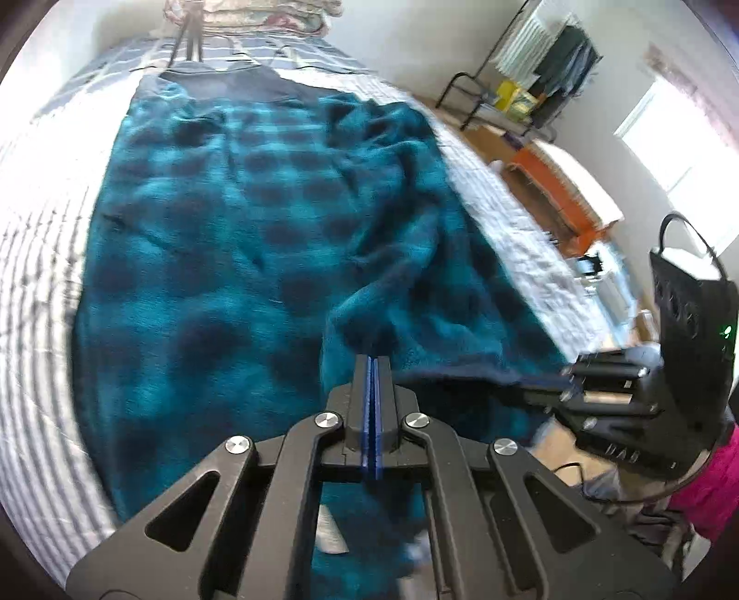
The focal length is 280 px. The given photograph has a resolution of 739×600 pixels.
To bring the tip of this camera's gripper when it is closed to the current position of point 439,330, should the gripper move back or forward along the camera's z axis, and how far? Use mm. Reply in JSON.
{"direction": "forward", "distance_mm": 86}

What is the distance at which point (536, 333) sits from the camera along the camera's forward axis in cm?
24.6

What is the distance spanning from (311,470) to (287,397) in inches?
3.78

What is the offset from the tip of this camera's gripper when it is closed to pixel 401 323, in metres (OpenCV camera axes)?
(0.023, -0.011, 0.073)

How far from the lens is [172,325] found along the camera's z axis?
0.13 m

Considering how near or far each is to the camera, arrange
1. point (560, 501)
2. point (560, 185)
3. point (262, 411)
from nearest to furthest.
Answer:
point (560, 501), point (262, 411), point (560, 185)

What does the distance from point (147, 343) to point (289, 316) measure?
9.3cm

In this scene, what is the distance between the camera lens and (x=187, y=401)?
0.12 meters

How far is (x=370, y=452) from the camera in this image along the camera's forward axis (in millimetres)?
75

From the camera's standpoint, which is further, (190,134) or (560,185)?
(560,185)

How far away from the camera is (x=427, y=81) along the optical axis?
1701 mm

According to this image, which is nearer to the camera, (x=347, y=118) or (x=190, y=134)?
(x=190, y=134)

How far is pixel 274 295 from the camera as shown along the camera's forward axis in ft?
0.59

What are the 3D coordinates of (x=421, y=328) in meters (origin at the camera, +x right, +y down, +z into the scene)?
(0.039, 0.028, 0.212)

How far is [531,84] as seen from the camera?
158.5cm

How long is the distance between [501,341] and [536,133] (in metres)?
2.94

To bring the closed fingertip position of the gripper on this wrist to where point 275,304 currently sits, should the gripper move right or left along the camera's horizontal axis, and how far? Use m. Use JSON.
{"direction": "left", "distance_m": 0.061}

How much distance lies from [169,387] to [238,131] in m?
0.28

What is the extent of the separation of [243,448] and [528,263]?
17.32 inches

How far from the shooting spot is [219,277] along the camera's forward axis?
0.538 ft

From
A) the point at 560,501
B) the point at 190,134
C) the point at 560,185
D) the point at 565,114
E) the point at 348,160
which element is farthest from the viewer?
the point at 565,114

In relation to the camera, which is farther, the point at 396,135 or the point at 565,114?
the point at 565,114

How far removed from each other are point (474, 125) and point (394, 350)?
7.050ft

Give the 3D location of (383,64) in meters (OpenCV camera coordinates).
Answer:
(0.085, -1.517, 1.476)

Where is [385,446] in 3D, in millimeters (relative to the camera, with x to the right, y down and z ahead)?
(4, 44, 73)

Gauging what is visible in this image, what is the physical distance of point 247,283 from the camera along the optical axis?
0.568ft

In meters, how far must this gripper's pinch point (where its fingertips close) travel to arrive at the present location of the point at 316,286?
0.09
